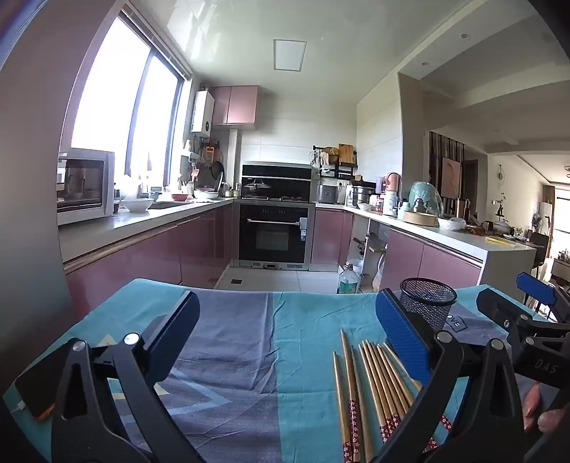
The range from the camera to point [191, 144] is 212.0 cm.
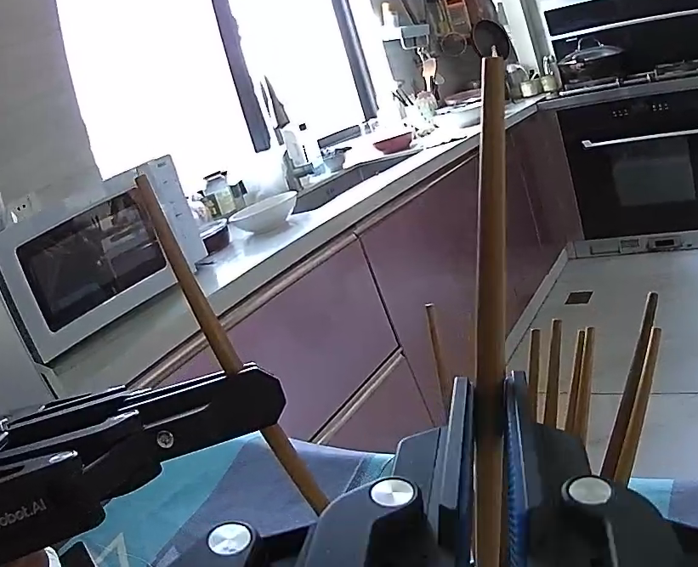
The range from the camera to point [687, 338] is 143.8 cm.
